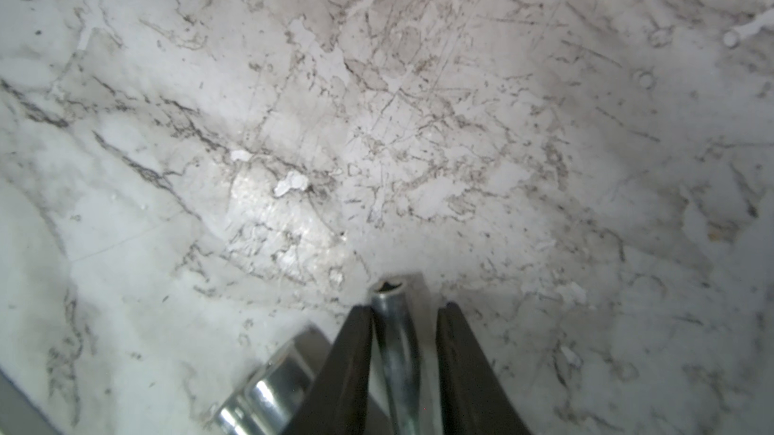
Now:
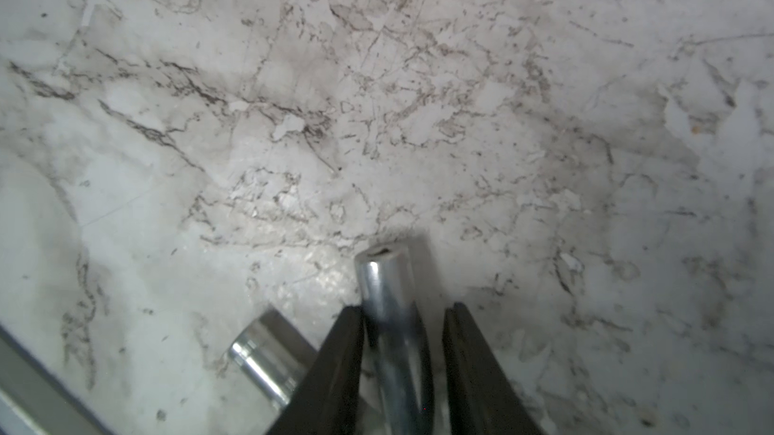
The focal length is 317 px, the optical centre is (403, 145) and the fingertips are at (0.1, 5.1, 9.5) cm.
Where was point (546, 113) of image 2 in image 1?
[561, 201]
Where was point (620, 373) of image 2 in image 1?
out of view
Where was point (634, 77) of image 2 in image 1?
[656, 174]
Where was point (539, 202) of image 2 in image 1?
[544, 292]
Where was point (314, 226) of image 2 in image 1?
[311, 290]
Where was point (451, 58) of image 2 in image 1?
[468, 131]
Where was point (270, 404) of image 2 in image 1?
out of view
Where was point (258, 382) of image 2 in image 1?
out of view
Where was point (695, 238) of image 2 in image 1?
[699, 346]
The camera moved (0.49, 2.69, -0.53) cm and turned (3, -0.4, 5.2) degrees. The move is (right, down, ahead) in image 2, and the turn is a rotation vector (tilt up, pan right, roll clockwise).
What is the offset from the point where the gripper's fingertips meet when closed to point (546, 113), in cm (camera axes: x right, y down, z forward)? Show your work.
Match in image 1: (561, 201)
Lens distortion: small
Without the rotation = (561, 201) rotated by (-3, 0.4, -5.2) degrees = (571, 204)
Parallax in y = 204 - 113 = 91 px
Pixels from centre = 204 - 145 = 59 px
Depth = (focal length × move down - pixels from centre × move ahead) / parallax = (317 × 2.69 - 59 × (-0.53)) / 91 = (852.73 - (-31.27)) / 91 = 884 / 91 = 9.7 cm
Right of the camera = (x - centre x) × depth / focal length = (546 - 403) × 9.7 / 317 = 4.4 cm
Down from the camera = (y - centre y) × depth / focal length = (113 - 145) × 9.7 / 317 = -1.0 cm
From the fingertips = (right, down, depth) - fingertips = (4.4, -1.0, 9.7) - (0.1, 5.1, 9.5) = (4.3, -6.1, 0.2) cm
Would closing now pinch that exact spot? no
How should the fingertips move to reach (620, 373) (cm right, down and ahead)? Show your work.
Match in image 1: out of view, so can't triangulate
Estimated depth ≈ 9.7 cm
Right of the camera ≈ 6.6 cm
Down from the camera ≈ 6.5 cm
From the fingertips = (right, down, depth) - fingertips = (6.6, 6.5, 9.7) - (0.1, 5.1, 9.5) = (6.5, 1.4, 0.2) cm
Would closing now pinch that exact spot? no
